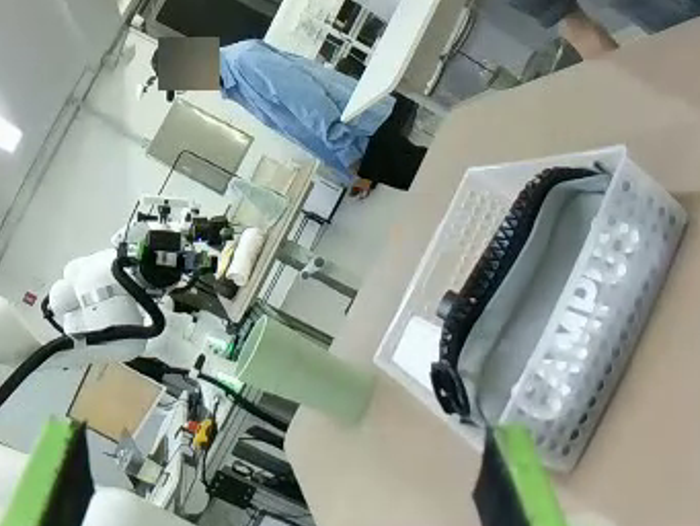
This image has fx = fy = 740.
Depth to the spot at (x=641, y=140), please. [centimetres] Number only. 58.1
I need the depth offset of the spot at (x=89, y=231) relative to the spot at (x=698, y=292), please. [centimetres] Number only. 445.8
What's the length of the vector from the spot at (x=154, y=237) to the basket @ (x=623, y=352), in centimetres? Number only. 78.8
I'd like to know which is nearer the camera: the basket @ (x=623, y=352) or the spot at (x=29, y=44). basket @ (x=623, y=352)
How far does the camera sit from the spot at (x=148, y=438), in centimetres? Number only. 291.8
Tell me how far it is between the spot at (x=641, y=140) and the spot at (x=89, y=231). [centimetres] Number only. 477.0
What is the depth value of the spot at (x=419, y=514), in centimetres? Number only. 63.2
